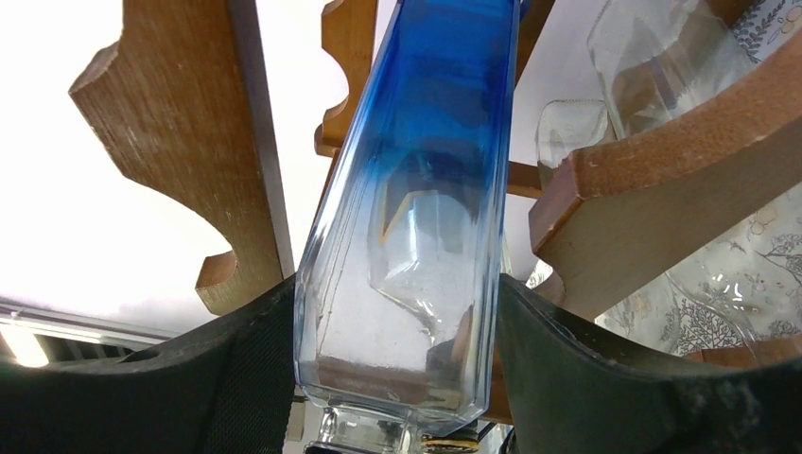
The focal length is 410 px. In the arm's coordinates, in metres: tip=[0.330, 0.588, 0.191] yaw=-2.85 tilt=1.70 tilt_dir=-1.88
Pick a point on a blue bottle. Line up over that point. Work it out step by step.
Blue bottle: at (396, 286)
Where the gripper would land: (402, 281)
Error right in the picture ≈ 0.010 m
Error up in the picture ≈ -0.030 m
Picture right, in the arm's axes = (cos(yaw), sin(yaw)) = (cos(-2.85), sin(-2.85)) = (-0.958, -0.287)
Picture up, in the arm's axes = (-sin(yaw), cos(yaw)) = (0.287, -0.958)
Move = error right × picture right + error up × picture up = 0.010 × (-0.958, -0.287) + (-0.030) × (0.287, -0.958) = (-0.018, 0.026) m
Target = tip + move = (0.330, 0.588) + (-0.018, 0.026) = (0.312, 0.614) m
Distance to move = √((-0.018)² + 0.026²) = 0.032 m
Lined up before the move (within 0.02 m)? 0.032 ≥ 0.02, so no
